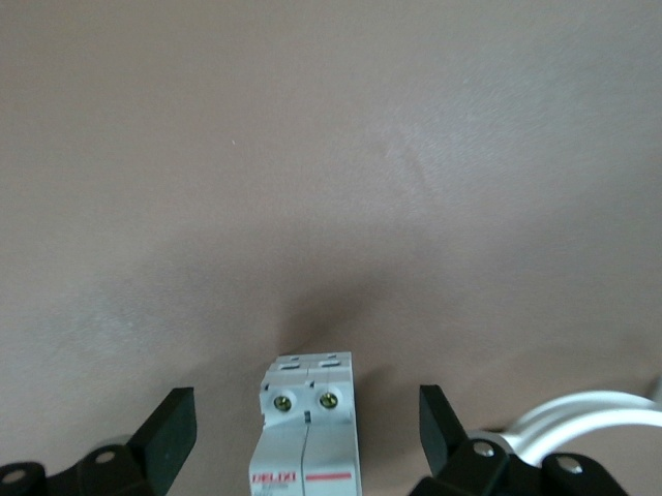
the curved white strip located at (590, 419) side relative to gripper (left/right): right
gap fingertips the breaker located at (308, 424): 12 mm
